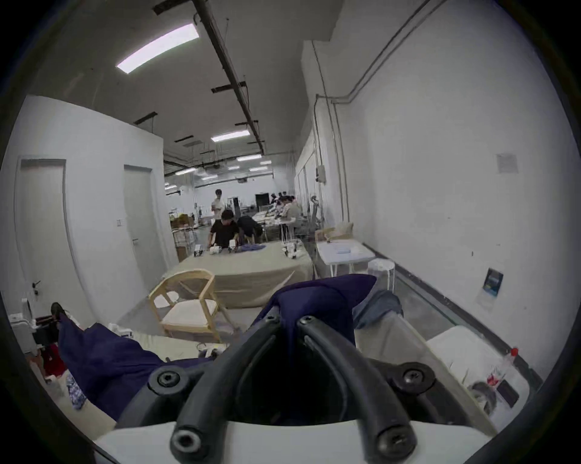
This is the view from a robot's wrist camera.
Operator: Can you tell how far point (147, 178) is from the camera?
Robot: about 104.9 inches
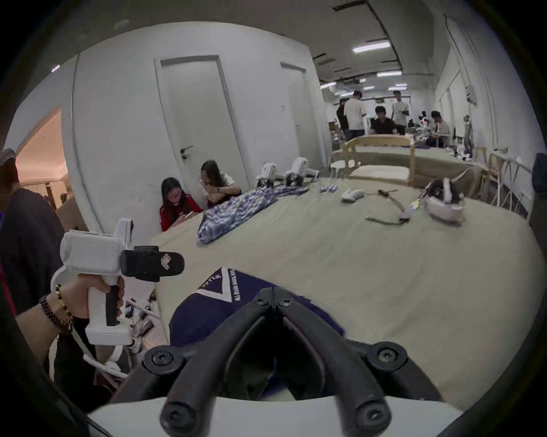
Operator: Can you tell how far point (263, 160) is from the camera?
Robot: about 91.5 inches
